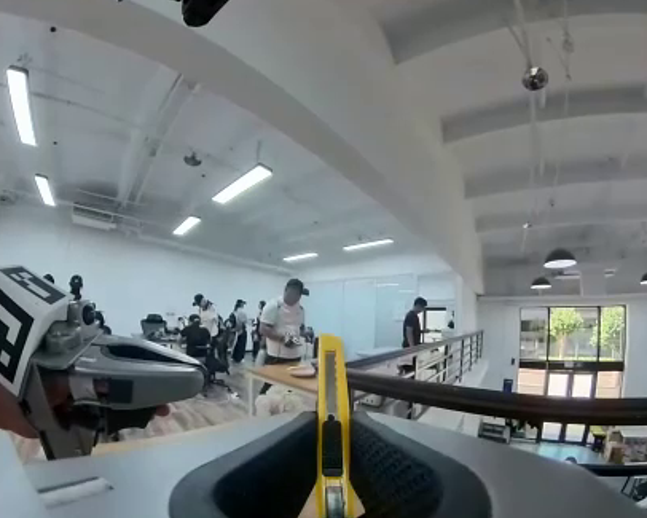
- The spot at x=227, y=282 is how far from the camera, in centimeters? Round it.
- Roughly 602 cm.
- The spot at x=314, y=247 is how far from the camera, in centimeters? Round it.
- Roughly 666 cm.
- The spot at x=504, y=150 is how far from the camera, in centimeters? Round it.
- Roughly 299 cm.
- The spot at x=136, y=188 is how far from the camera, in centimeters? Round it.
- Roughly 390 cm.
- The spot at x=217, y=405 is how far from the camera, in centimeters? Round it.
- Roughly 264 cm.
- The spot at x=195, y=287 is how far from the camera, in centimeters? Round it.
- Roughly 557 cm.
